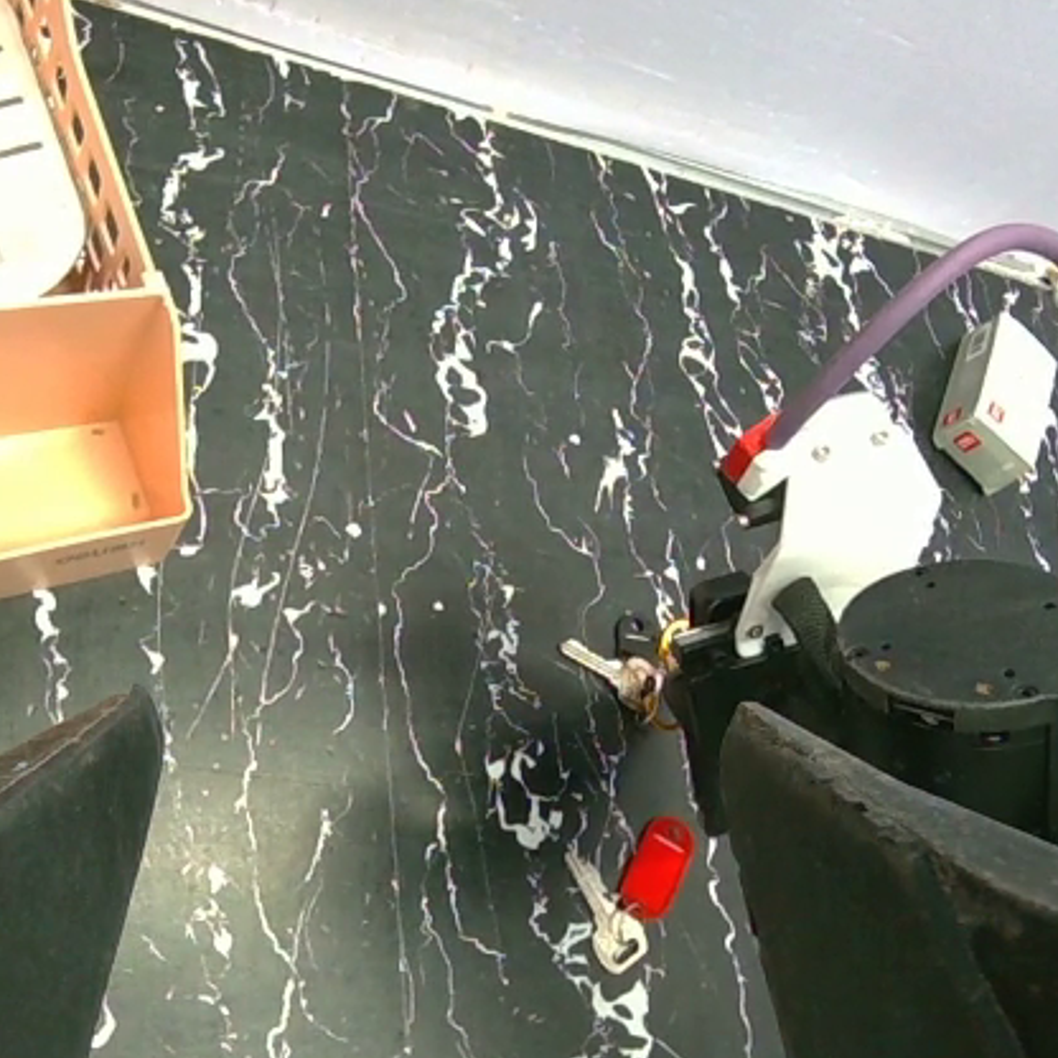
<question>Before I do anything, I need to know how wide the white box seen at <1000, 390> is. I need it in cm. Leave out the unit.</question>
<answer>6.6</answer>
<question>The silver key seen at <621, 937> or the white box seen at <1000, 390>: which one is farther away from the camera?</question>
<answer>white box</answer>
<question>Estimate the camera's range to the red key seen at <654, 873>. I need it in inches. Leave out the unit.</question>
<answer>16.9</answer>
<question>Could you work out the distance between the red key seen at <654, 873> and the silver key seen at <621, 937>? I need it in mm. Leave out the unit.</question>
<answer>31</answer>
